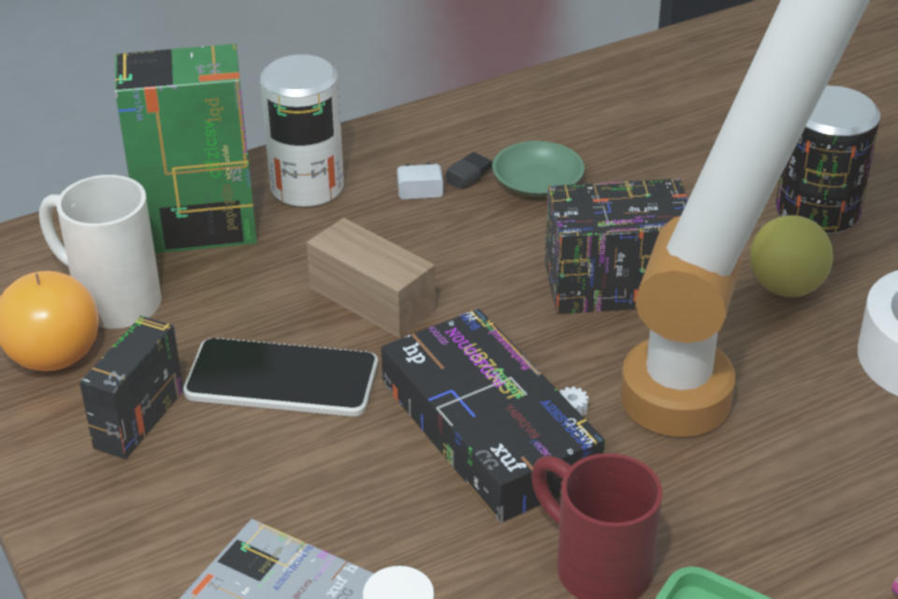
Estimate the distance between the camera and the bowl @ (537, 167).
=> about 1.45 m
What's the depth to the spot at pixel (288, 73)?
=> about 1.35 m
Could you check if the box @ (187, 144) is closer to the camera than 0.8 m? Reply YES or NO.
=> NO
Could you check which is nearer to the camera, the mug @ (595, 544) or the plug @ (420, 182)?
=> the mug
